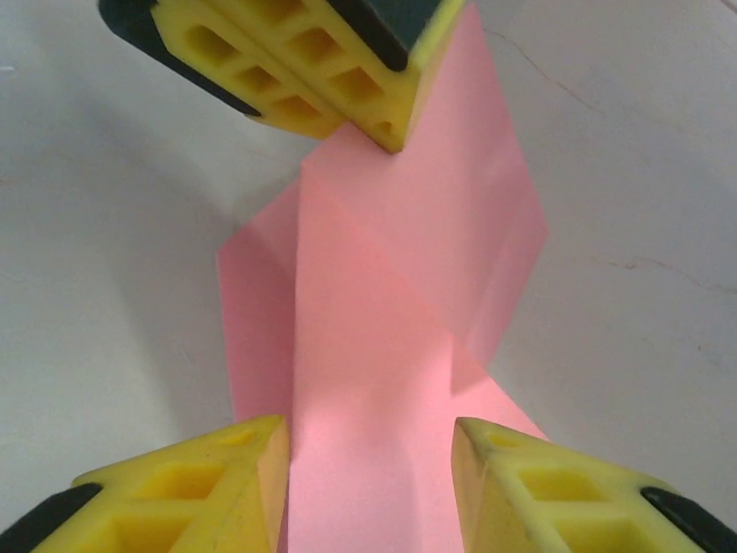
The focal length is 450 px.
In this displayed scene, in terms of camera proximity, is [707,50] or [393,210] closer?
[393,210]

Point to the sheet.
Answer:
[392,323]

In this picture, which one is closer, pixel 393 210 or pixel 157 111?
pixel 393 210

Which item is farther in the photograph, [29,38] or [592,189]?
[592,189]

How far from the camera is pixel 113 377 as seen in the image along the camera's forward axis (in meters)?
0.126

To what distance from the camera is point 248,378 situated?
13.6 cm

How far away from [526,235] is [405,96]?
125 millimetres

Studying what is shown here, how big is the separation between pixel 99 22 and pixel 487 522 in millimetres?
227

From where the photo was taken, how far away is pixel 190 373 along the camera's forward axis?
0.132m

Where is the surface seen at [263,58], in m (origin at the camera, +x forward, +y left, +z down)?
(0.088, 0.020, -0.043)

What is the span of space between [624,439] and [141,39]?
0.190 meters

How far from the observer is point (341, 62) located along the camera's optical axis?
8.4 centimetres

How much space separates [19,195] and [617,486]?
0.576ft

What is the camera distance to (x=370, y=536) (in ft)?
0.401

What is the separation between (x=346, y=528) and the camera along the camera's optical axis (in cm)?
11.9

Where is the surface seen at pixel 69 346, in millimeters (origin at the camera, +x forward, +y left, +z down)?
(126, 84, 20)

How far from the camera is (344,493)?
0.120 metres

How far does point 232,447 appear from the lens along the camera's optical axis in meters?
0.077
